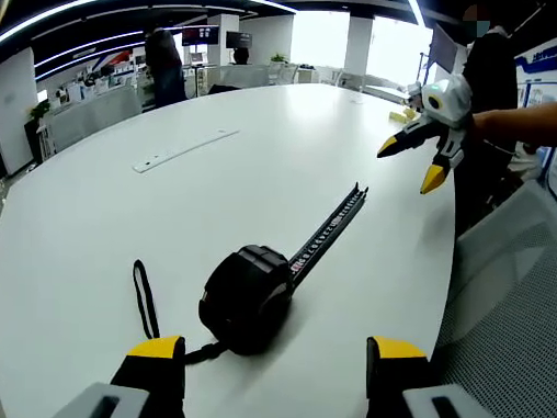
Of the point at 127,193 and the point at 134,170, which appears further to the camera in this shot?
the point at 134,170

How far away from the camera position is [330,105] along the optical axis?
3.419 feet

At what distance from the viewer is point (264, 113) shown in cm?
79.5

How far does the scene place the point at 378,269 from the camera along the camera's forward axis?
0.27m

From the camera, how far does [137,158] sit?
1.586ft

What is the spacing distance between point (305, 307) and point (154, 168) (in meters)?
0.41

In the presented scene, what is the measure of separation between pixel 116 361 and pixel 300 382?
0.594 ft

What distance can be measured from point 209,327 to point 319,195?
0.28m

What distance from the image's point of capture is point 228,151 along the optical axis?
0.50m

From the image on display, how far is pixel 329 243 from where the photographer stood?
294 mm

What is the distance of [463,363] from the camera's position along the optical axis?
15.2cm

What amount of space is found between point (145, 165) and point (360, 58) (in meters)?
6.23

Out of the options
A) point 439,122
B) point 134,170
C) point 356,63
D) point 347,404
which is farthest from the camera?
point 356,63

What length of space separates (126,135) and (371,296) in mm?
820

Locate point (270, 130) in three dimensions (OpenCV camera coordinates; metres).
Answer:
(-0.025, -0.229, 0.644)

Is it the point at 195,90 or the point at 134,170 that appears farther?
the point at 195,90

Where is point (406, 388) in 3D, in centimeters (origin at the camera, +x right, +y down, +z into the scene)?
(4.6, 6.3, 5.5)

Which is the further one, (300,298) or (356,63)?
(356,63)

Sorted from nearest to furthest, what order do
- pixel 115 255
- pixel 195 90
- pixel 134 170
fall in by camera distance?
pixel 115 255 < pixel 134 170 < pixel 195 90

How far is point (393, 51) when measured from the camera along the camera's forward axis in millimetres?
4204

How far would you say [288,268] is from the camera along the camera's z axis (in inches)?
7.22

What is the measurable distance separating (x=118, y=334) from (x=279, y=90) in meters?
1.45

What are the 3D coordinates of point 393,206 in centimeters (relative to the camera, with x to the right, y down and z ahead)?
(20.3, -0.8, 37.8)
